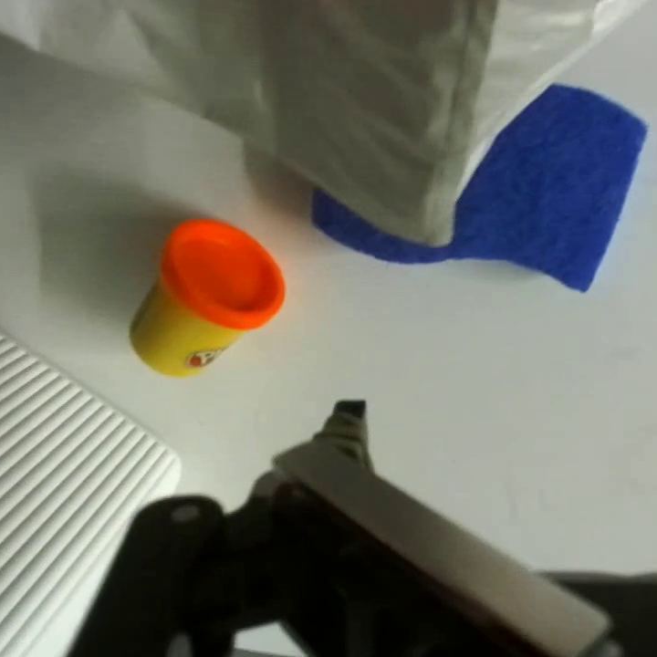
If the blue sponge were shoved sideways into the orange lid, which side of the blue sponge would take the hit, left or right, as the camera sees it?
left
To drag a cursor across this photo from the blue sponge to the orange lid, which way would you move the mouse, left or right?
left
